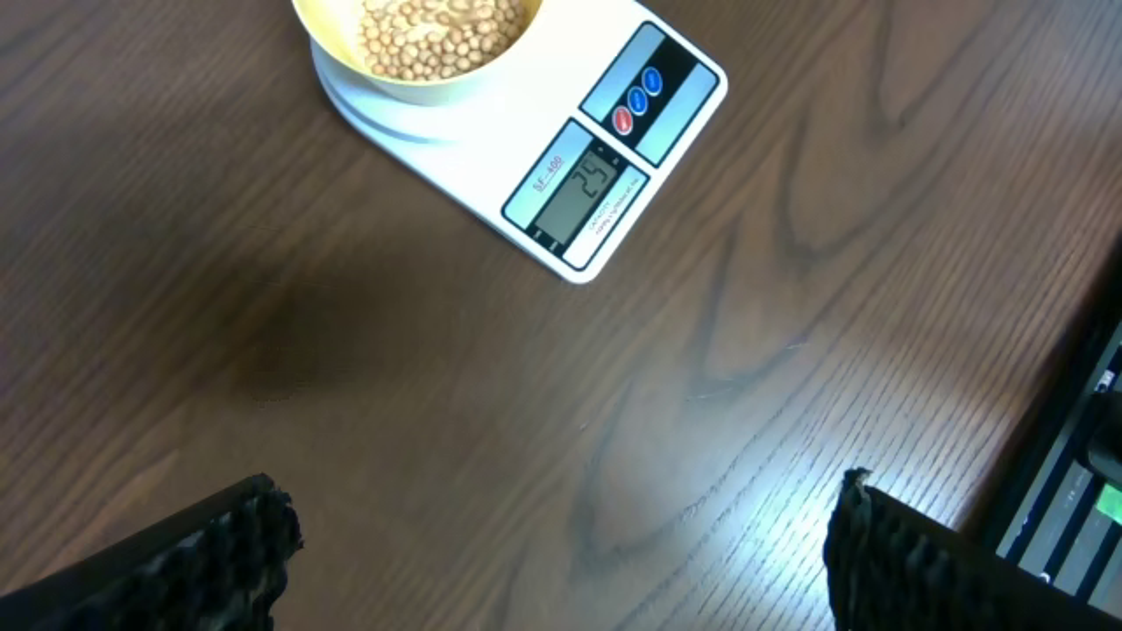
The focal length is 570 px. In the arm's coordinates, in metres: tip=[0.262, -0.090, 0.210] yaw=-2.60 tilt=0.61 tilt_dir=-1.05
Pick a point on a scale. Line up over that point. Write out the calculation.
Scale: at (554, 149)
Going straight down, the gripper lands at: (556, 438)
Error right in the image ≈ -0.003 m
Error up in the image ≈ 0.155 m
Image right, in the arm's axes = (cos(yaw), sin(yaw)) = (cos(-2.60), sin(-2.60)) = (-0.857, -0.516)
Image up, in the arm's axes = (-sin(yaw), cos(yaw)) = (0.516, -0.857)
Move = error right × image right + error up × image up = -0.003 × (-0.857, -0.516) + 0.155 × (0.516, -0.857) = (0.083, -0.131) m
New position = tip + move = (0.262, -0.090) + (0.083, -0.131) = (0.345, -0.221) m
Length of the move = √(0.083² + (-0.131)²) = 0.155 m
Lined up before the move (within 0.02 m)? 0.155 ≥ 0.02, so no
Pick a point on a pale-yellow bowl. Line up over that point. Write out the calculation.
Pale-yellow bowl: at (453, 88)
Going straight down, the gripper lands at: (556, 438)
Error right in the image ≈ -0.049 m
Error up in the image ≈ 0.160 m
Image right, in the arm's axes = (cos(yaw), sin(yaw)) = (cos(-2.60), sin(-2.60)) = (-0.857, -0.516)
Image up, in the arm's axes = (-sin(yaw), cos(yaw)) = (0.516, -0.857)
Move = error right × image right + error up × image up = -0.049 × (-0.857, -0.516) + 0.160 × (0.516, -0.857) = (0.125, -0.112) m
New position = tip + move = (0.262, -0.090) + (0.125, -0.112) = (0.387, -0.202) m
Length of the move = √(0.125² + (-0.112)²) = 0.168 m
Lined up before the move (within 0.02 m)? 0.168 ≥ 0.02, so no
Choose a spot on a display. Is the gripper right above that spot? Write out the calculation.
Display: at (593, 174)
Going straight down, the gripper lands at: (556, 438)
Error right in the image ≈ 0.018 m
Error up in the image ≈ 0.143 m
Image right, in the arm's axes = (cos(yaw), sin(yaw)) = (cos(-2.60), sin(-2.60)) = (-0.857, -0.516)
Image up, in the arm's axes = (-sin(yaw), cos(yaw)) = (0.516, -0.857)
Move = error right × image right + error up × image up = 0.018 × (-0.857, -0.516) + 0.143 × (0.516, -0.857) = (0.058, -0.132) m
New position = tip + move = (0.262, -0.090) + (0.058, -0.132) = (0.320, -0.222) m
Length of the move = √(0.058² + (-0.132)²) = 0.144 m
Lined up (within 0.02 m)? 0.144 ≥ 0.02, so no
